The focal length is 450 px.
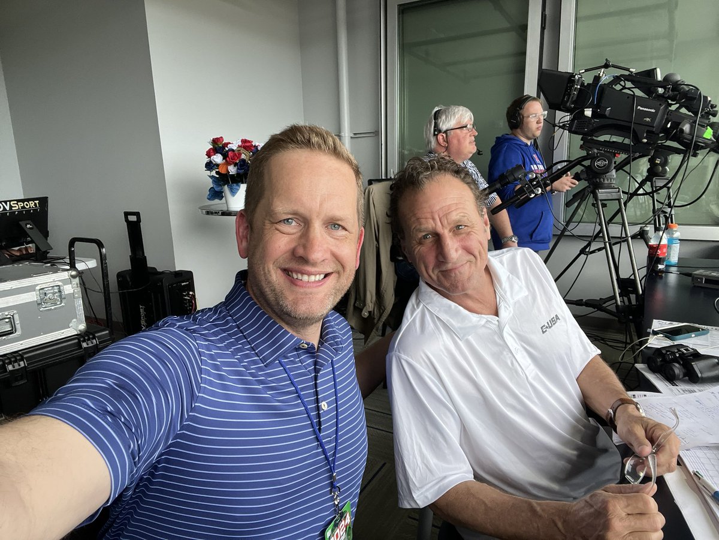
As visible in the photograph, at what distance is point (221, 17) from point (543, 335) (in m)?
3.79

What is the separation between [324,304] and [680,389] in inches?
32.3

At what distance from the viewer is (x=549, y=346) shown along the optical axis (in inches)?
43.9

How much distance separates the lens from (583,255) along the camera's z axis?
12.3 ft

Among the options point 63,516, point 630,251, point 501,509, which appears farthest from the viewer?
point 630,251

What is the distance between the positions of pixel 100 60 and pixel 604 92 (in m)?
3.40

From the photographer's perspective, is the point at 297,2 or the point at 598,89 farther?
the point at 297,2

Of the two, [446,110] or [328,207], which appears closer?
[328,207]

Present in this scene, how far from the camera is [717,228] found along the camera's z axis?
3.30 meters

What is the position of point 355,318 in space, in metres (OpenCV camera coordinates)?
(-0.02, 0.24, 2.19)

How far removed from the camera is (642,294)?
2.07 metres

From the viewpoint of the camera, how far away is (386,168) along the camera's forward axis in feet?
14.4

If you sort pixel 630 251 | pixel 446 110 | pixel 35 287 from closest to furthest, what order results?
1. pixel 35 287
2. pixel 630 251
3. pixel 446 110

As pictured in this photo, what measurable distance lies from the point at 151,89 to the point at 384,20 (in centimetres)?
220

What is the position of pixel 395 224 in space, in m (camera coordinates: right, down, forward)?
(0.10, -0.12, 1.22)

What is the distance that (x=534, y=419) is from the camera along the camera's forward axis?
102 cm

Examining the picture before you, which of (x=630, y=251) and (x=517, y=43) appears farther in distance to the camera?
(x=517, y=43)

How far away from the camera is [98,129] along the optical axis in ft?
11.4

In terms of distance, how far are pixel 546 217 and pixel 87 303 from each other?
375cm

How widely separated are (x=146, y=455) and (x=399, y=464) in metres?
0.51

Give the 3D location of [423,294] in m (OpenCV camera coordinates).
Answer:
(0.16, 0.06, 1.12)

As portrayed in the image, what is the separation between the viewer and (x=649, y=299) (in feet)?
5.60

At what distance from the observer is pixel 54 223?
390 centimetres
